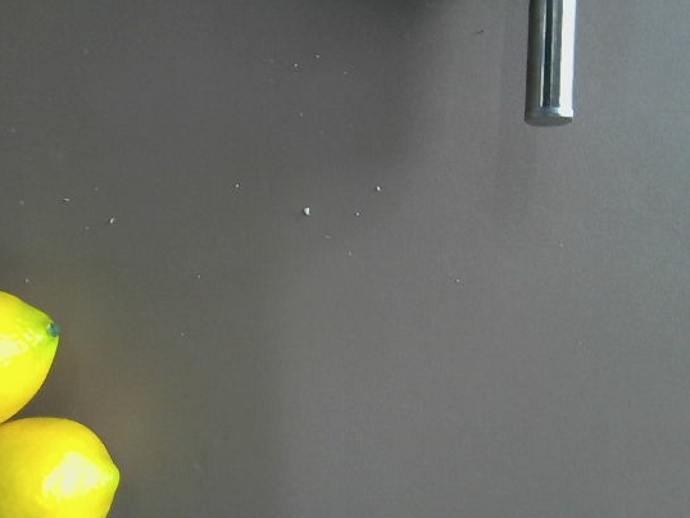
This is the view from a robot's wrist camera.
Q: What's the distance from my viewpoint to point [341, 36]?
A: About 292 mm.
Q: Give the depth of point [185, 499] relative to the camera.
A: Its depth is about 318 mm.
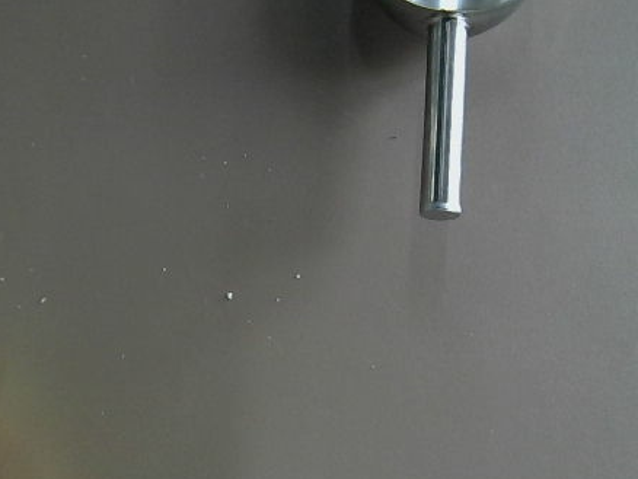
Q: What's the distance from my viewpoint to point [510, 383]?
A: About 352 mm.
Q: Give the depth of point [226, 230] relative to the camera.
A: Its depth is about 363 mm.
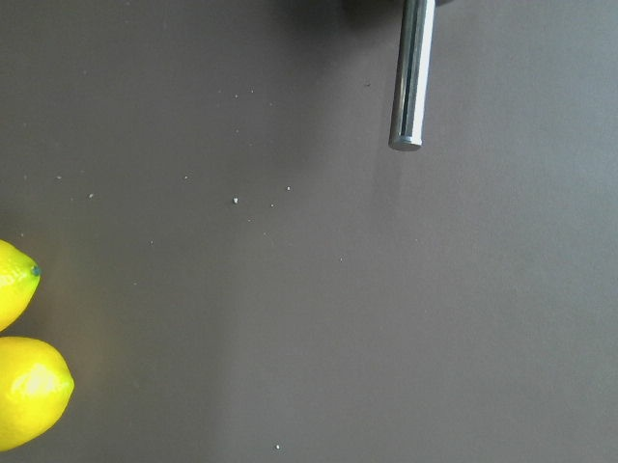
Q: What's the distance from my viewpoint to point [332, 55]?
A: About 311 mm.
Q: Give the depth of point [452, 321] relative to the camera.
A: Its depth is about 321 mm.
